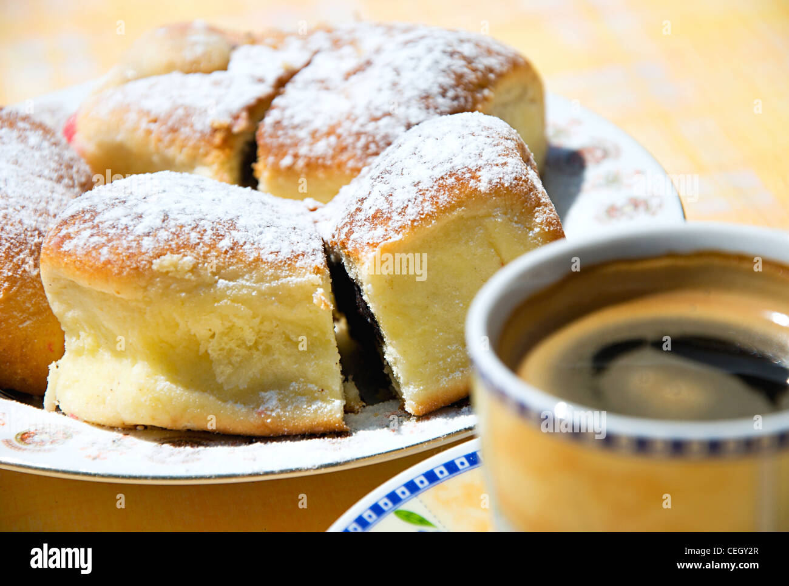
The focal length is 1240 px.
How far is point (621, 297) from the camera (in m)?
0.218
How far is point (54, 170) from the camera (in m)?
0.364
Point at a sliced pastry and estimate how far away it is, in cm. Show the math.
Location: (192, 309)
Endpoints: (44, 249), (339, 370)
Size in the image = sqrt((339 - 44)^2 + (370 - 249)^2) = 319 px
True size: about 7.6 cm
Distance = focal length * true size / size in the image = 1240 * 7.6 / 319 = 29.5 cm
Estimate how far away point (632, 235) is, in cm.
21.4
